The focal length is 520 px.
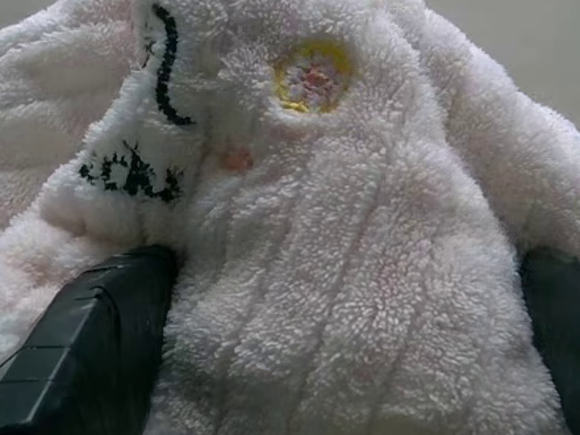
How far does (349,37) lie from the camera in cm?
8.3

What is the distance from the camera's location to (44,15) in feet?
0.360

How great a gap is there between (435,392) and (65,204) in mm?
68

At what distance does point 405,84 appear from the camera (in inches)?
3.31

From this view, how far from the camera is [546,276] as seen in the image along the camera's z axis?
0.277 feet

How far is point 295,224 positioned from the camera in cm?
8.0

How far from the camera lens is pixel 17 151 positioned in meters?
0.106

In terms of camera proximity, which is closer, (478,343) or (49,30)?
(478,343)

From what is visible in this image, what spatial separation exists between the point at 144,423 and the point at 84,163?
0.147 feet

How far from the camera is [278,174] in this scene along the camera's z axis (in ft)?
0.271

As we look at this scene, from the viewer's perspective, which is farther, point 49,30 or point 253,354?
point 49,30

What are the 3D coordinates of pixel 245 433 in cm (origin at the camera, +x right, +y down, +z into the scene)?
(-0.7, 3.2, 7.6)

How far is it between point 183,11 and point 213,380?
0.190 ft

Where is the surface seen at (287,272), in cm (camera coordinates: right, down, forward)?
(0.0, 0.8, 7.9)

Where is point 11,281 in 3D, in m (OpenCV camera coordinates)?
(-0.045, 0.010, 0.084)

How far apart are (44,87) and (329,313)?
0.249 ft

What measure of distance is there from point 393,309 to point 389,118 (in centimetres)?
3.0

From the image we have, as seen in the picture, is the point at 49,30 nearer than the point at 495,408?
No

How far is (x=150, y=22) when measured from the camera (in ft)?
0.282

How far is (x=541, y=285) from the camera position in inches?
3.35
